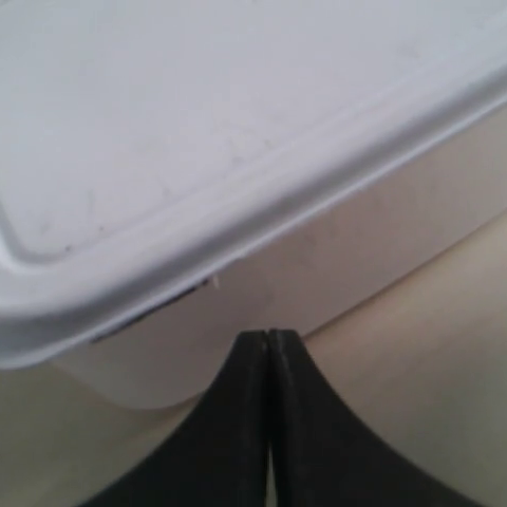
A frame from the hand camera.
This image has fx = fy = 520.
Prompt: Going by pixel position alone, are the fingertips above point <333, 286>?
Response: no

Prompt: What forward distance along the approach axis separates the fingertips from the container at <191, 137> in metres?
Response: 0.008

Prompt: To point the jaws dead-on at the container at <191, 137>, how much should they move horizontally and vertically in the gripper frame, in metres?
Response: 0.016 to the left, then 0.052 up

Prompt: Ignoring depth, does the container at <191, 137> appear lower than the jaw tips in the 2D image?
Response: no

